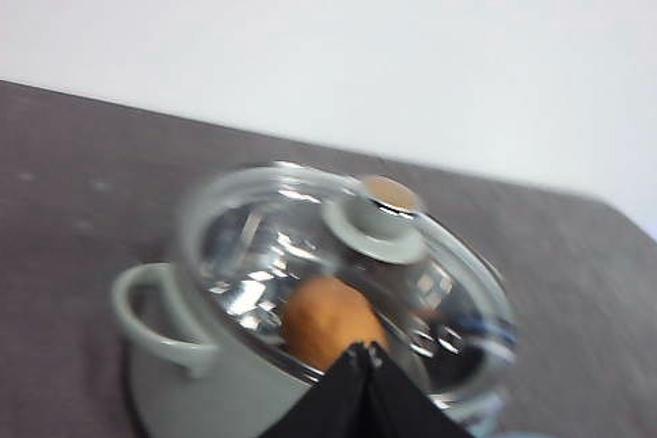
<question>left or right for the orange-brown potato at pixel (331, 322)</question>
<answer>left</answer>
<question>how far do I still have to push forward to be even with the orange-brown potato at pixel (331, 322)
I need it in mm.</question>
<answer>241</answer>
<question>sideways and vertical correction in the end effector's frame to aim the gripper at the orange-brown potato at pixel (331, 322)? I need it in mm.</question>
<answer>21 to the left / 120 down</answer>
